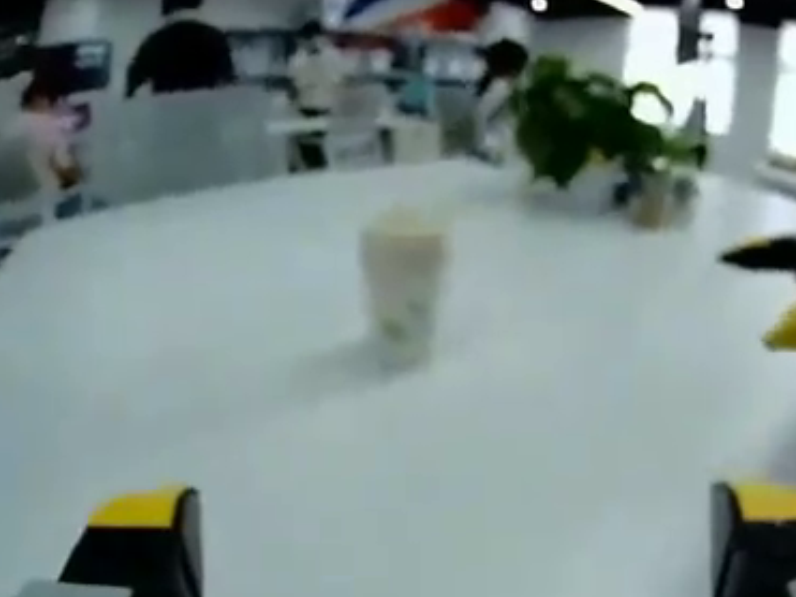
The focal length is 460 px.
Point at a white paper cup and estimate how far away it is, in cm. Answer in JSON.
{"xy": [404, 250], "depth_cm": 31.8}
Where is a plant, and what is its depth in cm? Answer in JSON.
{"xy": [576, 117], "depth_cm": 72.1}
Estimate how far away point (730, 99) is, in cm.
430.8
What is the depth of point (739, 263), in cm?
31.0
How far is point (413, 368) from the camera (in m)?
0.370
